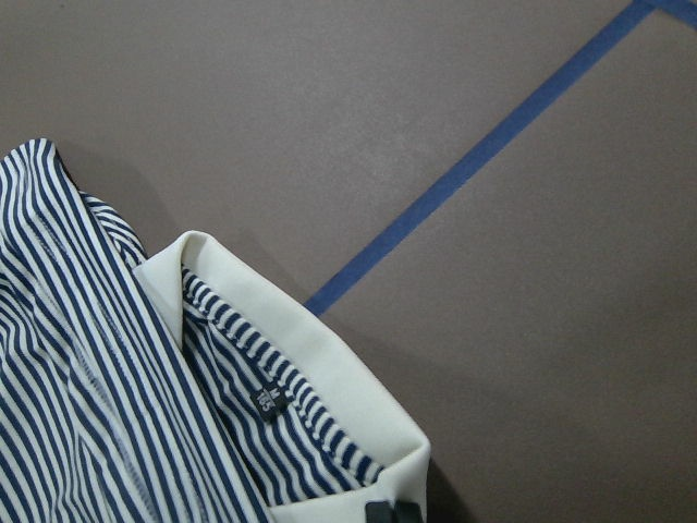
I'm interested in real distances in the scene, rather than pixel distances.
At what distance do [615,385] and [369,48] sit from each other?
0.645 ft

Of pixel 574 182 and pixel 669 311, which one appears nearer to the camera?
pixel 669 311

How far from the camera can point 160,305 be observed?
230 mm

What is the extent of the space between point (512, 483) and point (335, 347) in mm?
82

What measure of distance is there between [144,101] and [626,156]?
0.264m

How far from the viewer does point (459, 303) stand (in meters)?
0.205

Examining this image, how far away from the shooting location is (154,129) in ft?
0.969

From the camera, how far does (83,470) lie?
0.214 metres

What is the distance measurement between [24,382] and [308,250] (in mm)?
152

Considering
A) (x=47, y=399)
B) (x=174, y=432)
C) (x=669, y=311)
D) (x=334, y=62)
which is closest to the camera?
(x=669, y=311)

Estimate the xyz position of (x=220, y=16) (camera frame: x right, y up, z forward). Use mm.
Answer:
(-80, 150, 310)

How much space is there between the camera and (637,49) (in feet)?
0.711

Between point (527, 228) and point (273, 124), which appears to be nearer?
point (527, 228)

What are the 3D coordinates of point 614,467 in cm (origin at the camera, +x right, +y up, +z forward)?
(9.0, -7.0, 17.0)

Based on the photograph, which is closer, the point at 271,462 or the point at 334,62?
the point at 271,462

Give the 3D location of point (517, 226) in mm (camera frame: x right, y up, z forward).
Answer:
(69, 14, 208)

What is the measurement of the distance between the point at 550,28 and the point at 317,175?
12.8 centimetres

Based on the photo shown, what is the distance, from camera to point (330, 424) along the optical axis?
191 mm

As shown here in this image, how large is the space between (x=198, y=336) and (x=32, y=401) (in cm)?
9.0

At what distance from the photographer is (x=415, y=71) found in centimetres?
25.0

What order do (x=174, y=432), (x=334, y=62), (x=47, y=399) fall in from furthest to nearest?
(x=334, y=62) > (x=47, y=399) > (x=174, y=432)

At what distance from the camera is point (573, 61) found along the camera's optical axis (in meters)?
0.224

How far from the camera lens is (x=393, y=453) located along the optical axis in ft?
0.591
